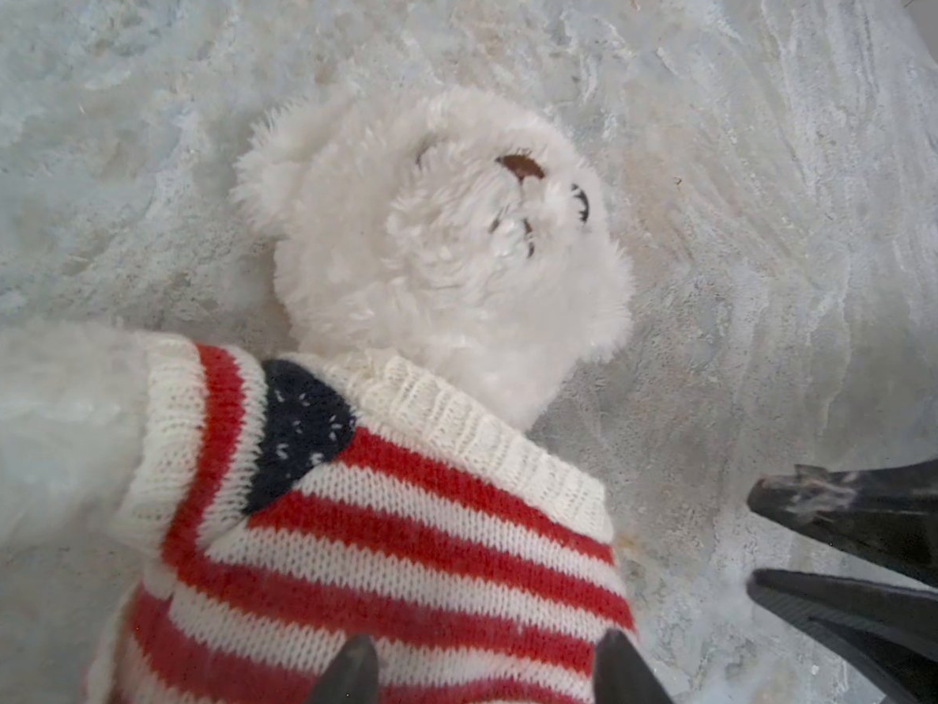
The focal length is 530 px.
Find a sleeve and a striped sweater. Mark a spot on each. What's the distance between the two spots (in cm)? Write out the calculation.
Sleeve: at (243, 421), depth ≈ 12.2 cm
Striped sweater: at (338, 504), depth ≈ 12.5 cm
Difference in the image plane ≈ 2.8 cm
Depth difference = 12.5 − 12.2 = 0.3 cm
Total distance = √(difference in the image plane² + depth difference²) = √(2.8² + 0.3²) = 2.8 cm
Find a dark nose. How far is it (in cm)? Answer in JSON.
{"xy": [517, 160], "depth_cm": 14.2}
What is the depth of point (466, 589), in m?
0.133
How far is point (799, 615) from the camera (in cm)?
14.3
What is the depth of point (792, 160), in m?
0.372
